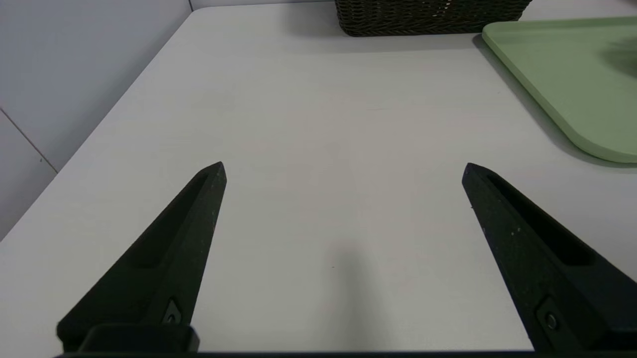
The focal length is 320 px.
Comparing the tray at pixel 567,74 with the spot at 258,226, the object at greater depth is the tray at pixel 567,74.
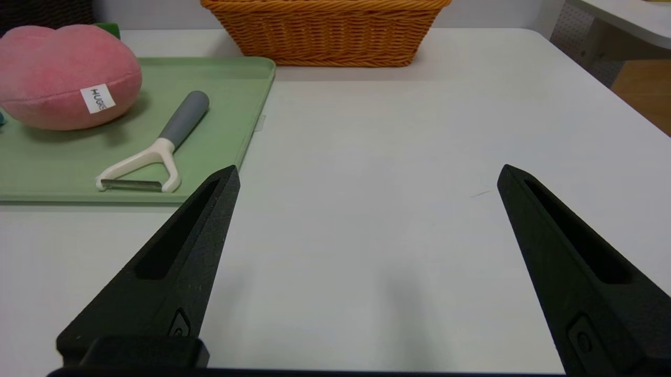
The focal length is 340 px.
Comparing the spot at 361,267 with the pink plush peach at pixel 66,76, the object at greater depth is the pink plush peach at pixel 66,76.
